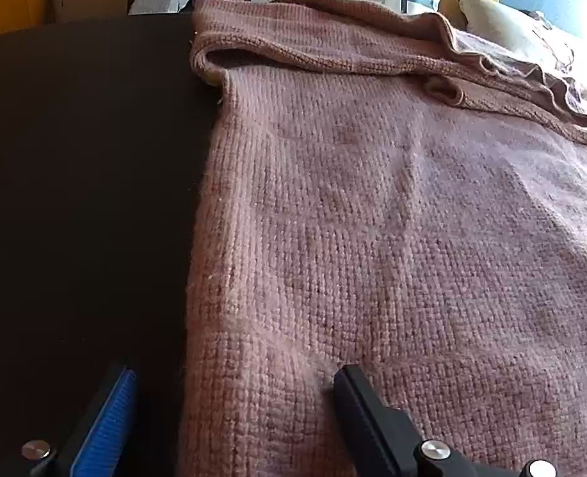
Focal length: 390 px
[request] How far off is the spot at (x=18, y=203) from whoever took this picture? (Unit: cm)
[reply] 17.3 cm
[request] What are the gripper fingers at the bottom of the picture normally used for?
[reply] Grasping and holding things
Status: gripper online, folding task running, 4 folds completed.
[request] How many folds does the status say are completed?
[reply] 4 folds
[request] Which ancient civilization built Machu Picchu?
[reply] The Inca
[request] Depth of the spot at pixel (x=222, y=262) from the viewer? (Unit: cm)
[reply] 13.4 cm
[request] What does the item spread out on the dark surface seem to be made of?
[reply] It seems to be made of a soft, ribbed knit fabric.
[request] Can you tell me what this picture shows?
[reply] A dusty pink ribbed cloth item, partly folded at the far end, lies on a dark surface with gripper fingers at the bottom of the view.
